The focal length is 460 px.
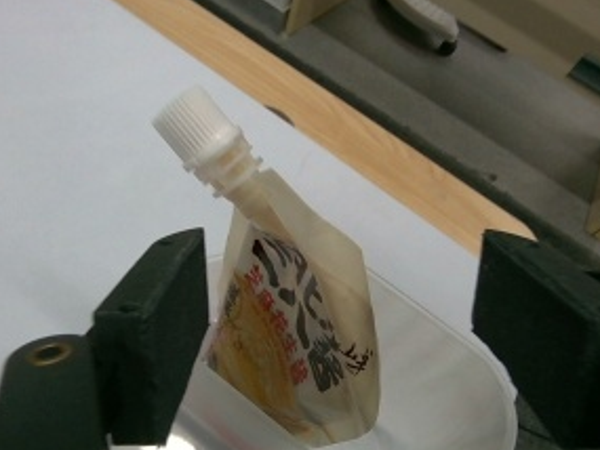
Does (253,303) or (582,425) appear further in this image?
(253,303)

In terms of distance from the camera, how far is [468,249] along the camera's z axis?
1.203 ft

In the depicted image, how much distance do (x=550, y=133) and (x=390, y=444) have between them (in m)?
1.69

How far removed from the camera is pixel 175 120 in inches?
4.68

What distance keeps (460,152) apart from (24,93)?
1.31 metres

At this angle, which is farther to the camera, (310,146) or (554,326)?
(310,146)

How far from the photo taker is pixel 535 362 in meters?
0.08

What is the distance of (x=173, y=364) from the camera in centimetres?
7.9

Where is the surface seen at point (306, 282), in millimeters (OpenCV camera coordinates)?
(2, 15, 118)

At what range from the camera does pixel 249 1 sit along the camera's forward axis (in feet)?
4.95

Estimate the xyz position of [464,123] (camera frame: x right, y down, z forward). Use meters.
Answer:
(0.545, -0.338, 1.514)

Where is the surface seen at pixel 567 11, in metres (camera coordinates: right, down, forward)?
(0.640, -0.511, 1.088)

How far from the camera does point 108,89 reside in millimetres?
332

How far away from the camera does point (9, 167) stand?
0.900ft

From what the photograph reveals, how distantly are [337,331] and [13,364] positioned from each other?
0.07 metres

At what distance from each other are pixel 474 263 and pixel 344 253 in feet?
0.84

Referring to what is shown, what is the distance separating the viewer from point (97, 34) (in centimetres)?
36.3

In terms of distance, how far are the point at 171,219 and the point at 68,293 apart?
72mm

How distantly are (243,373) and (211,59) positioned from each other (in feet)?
1.10

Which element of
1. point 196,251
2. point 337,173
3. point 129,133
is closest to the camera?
point 196,251

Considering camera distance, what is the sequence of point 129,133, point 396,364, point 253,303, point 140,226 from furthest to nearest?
point 129,133 → point 140,226 → point 396,364 → point 253,303

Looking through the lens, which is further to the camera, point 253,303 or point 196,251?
point 253,303

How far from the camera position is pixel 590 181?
1.52 meters
